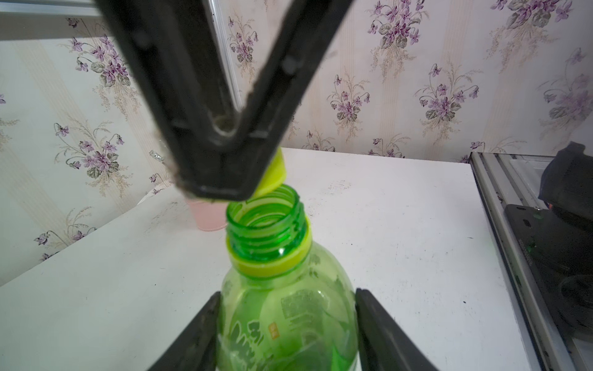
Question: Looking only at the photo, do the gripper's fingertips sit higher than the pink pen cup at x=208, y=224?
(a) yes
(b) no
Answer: (b) no

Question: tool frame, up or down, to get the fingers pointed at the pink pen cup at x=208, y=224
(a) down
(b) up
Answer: (a) down

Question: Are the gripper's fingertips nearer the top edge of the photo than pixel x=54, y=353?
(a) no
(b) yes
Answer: (b) yes

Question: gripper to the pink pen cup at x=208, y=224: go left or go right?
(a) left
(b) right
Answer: (a) left

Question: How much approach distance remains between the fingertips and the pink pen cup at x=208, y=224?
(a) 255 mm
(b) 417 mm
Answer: (a) 255 mm

